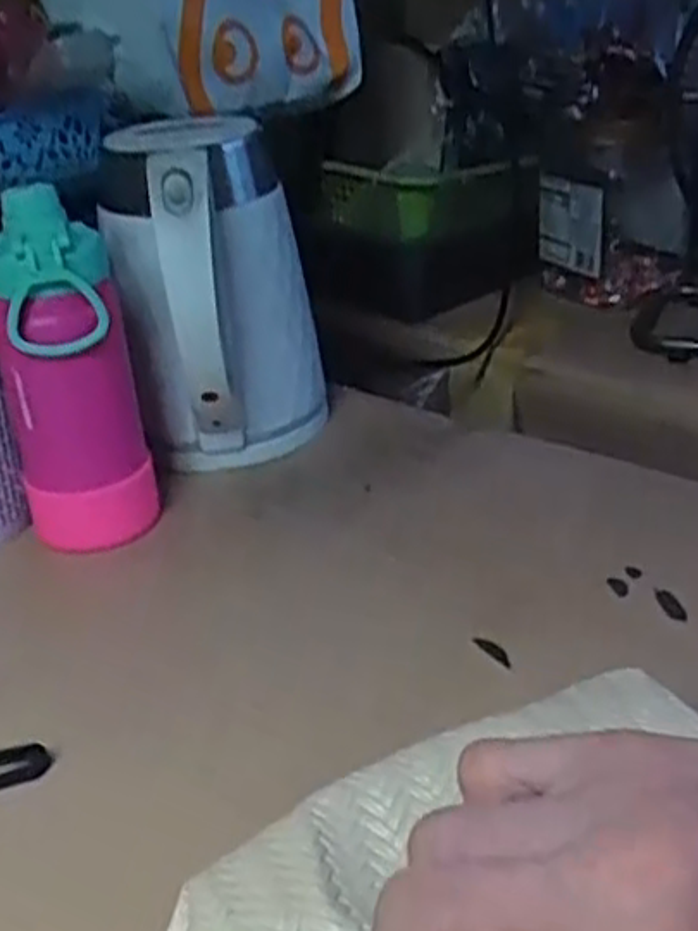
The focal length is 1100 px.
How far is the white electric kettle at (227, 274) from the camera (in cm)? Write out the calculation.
Edges: (170, 118), (255, 465)
True size ≈ 23.7 cm
Apparent size = √((255 - 170)² + (465 - 118)²) = 357 px
Depth = focal length · true size / apparent size = 1100 · 23.7 / 357 = 73.0 cm
